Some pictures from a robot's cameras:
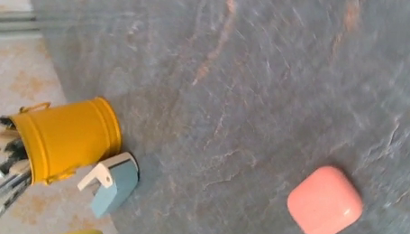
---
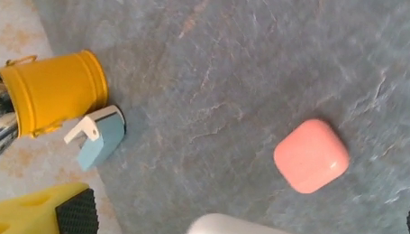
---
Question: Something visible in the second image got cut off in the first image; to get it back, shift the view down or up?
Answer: Down

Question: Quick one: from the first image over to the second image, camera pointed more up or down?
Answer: Down

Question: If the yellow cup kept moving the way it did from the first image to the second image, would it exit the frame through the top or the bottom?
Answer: The top

